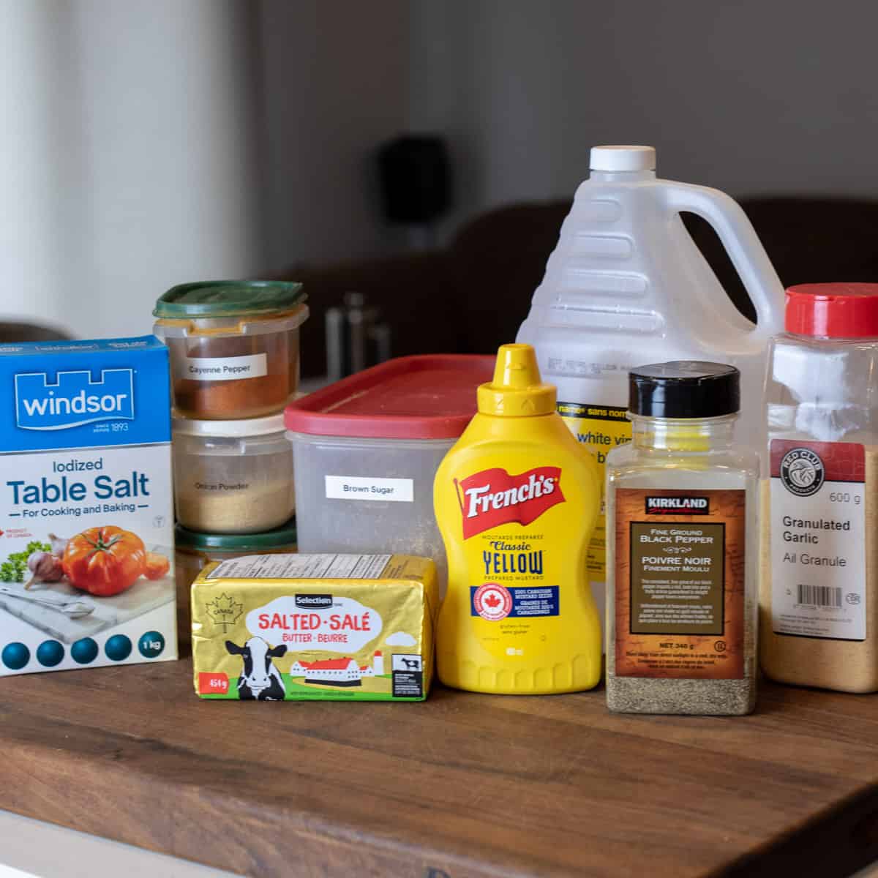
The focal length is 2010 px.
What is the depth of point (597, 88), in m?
1.25
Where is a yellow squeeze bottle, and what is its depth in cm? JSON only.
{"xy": [517, 541], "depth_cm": 101.9}
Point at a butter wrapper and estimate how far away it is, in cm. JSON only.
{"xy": [314, 628], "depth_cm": 102.9}
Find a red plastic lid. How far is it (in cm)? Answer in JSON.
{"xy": [396, 399], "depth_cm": 115.0}
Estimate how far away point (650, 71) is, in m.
1.23
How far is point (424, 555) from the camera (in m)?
1.09
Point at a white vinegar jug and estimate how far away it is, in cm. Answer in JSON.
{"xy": [644, 300], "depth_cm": 108.5}
